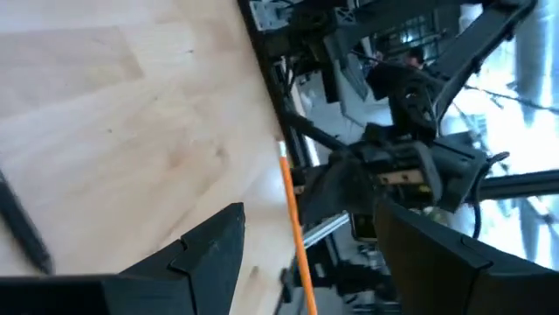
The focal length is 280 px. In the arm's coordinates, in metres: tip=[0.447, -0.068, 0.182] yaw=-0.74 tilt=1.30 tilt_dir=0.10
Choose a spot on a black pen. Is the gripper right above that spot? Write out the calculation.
Black pen: pixel (18, 222)
Going straight down, the gripper lands at: (34, 241)
Offset right in the picture ≈ -0.011 m
Offset up in the picture ≈ 0.009 m
Picture right, in the arm's axes = (cos(yaw), sin(yaw)) = (cos(-0.74), sin(-0.74)) = (0.738, -0.674)
Picture up, in the arm's axes = (-sin(yaw), cos(yaw)) = (0.674, 0.738)
Move = offset right × picture right + offset up × picture up = -0.011 × (0.738, -0.674) + 0.009 × (0.674, 0.738) = (-0.002, 0.014) m
New position = tip + move = (0.447, -0.068) + (-0.002, 0.014) = (0.445, -0.054) m
Distance to move = √((-0.002)² + 0.014²) = 0.014 m
Lined up (within 0.02 m)? 0.014 < 0.02, so yes
